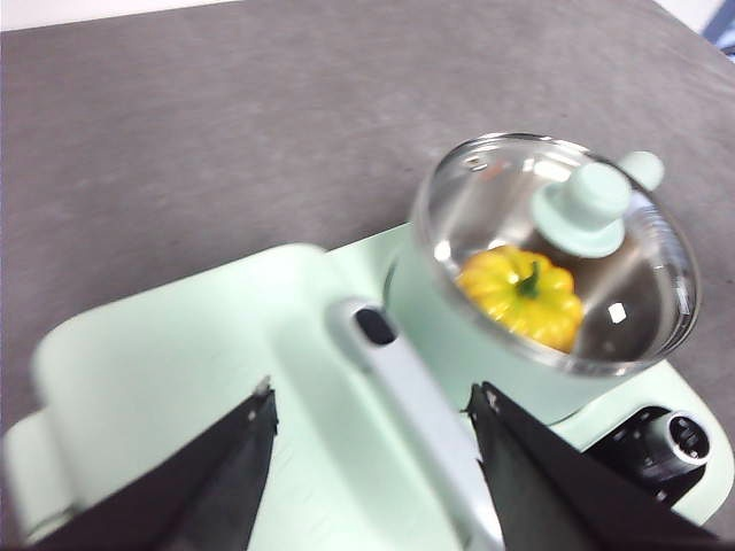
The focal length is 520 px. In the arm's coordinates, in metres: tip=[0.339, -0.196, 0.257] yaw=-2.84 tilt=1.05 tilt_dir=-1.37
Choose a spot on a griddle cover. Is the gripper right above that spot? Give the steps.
Griddle cover: pixel (173, 379)
Where the gripper would land: (326, 542)
Offset right in the picture ≈ -0.079 m
Offset up in the picture ≈ 0.068 m
Picture right, in the arm's axes = (cos(yaw), sin(yaw)) = (cos(-2.84), sin(-2.84)) = (-0.955, -0.297)
Picture up, in the arm's axes = (-sin(yaw), cos(yaw)) = (0.297, -0.955)
Move = offset right × picture right + offset up × picture up = -0.079 × (-0.955, -0.297) + 0.068 × (0.297, -0.955) = (0.096, -0.041) m
Target = tip + move = (0.339, -0.196) + (0.096, -0.041) = (0.435, -0.237) m
Distance to move = √(0.096² + (-0.041)²) = 0.104 m
Lined up (within 0.02 m)? 0.104 ≥ 0.02, so no
